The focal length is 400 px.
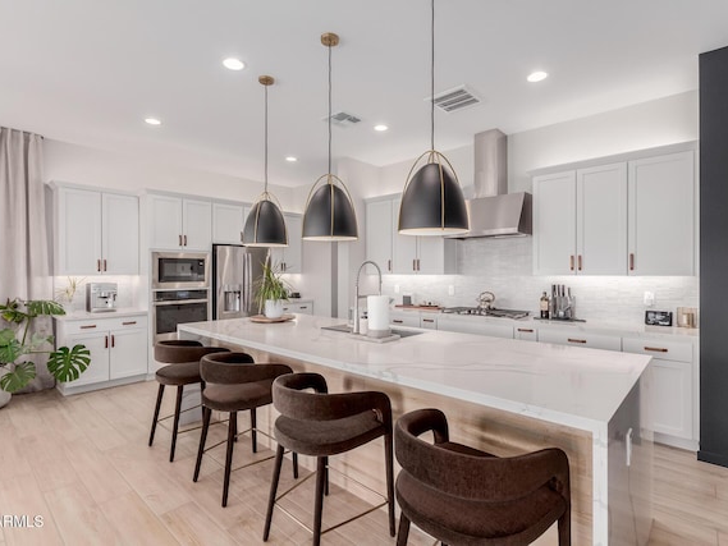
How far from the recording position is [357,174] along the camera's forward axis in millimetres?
5660

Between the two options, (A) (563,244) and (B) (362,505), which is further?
(A) (563,244)

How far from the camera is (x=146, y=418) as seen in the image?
12.0 feet

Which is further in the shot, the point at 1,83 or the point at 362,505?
the point at 1,83

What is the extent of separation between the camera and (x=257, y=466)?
281 cm

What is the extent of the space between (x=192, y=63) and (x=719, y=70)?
3807 mm

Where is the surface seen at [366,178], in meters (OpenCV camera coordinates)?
(0.04, -1.37, 5.79)

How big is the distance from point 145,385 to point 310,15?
170 inches

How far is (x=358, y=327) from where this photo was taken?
268 cm

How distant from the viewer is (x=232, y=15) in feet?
8.18

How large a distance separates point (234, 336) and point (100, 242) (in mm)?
3085

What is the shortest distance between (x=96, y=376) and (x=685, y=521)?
5.29 meters

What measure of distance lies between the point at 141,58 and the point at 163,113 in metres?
1.12

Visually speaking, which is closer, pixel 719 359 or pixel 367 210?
pixel 719 359

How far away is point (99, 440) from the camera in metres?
3.19

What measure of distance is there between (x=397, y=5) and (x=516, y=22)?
2.58 feet

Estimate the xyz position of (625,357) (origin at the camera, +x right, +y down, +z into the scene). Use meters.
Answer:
(1.35, 0.44, 2.08)

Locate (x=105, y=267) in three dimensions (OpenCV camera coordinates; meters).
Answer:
(-3.09, -0.06, 4.77)

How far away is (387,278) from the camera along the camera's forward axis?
5759mm

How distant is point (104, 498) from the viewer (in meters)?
2.37

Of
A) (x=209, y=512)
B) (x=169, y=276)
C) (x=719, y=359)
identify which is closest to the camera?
(x=209, y=512)

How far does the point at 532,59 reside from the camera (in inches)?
118

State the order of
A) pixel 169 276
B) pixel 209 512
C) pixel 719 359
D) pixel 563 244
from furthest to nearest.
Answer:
1. pixel 169 276
2. pixel 563 244
3. pixel 719 359
4. pixel 209 512
